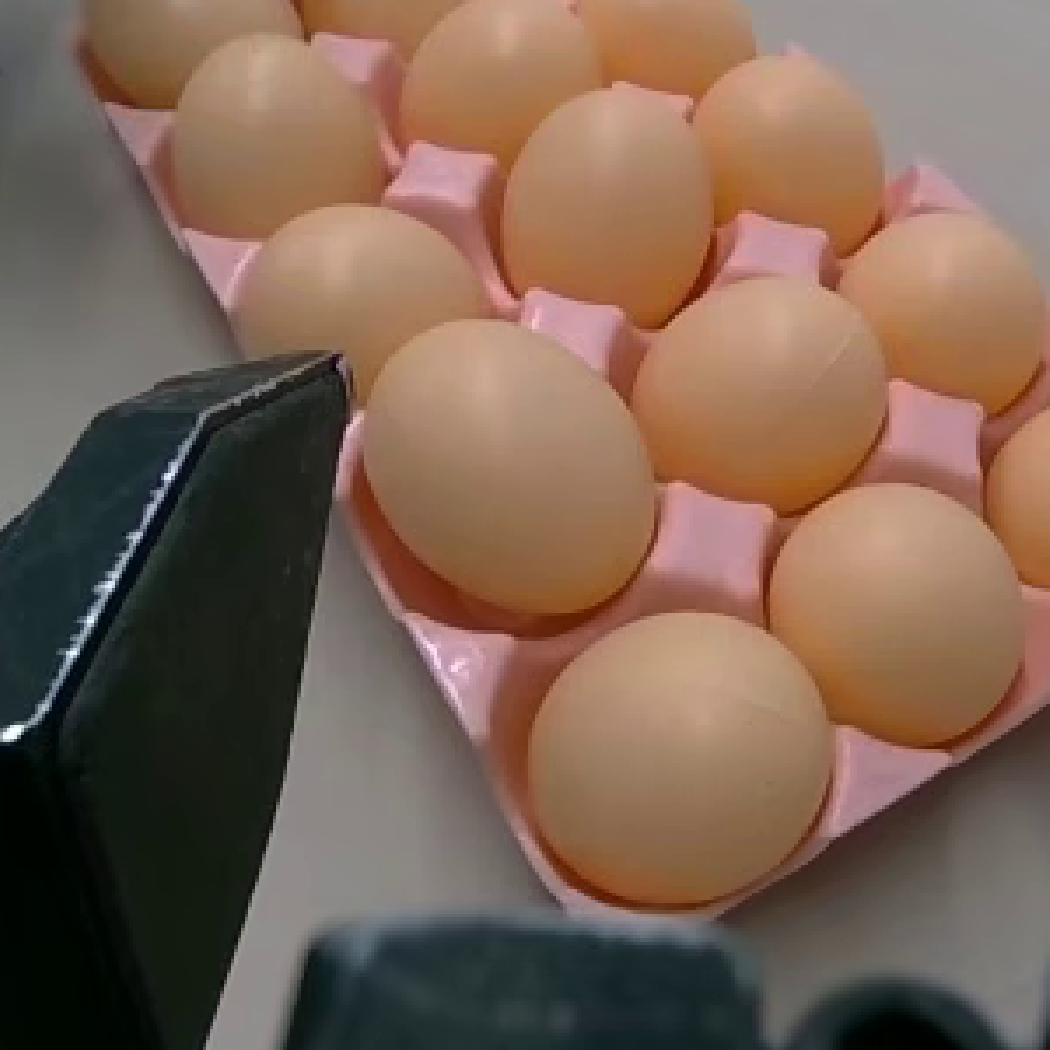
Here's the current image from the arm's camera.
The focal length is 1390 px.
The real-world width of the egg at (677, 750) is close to 0.042 metres.
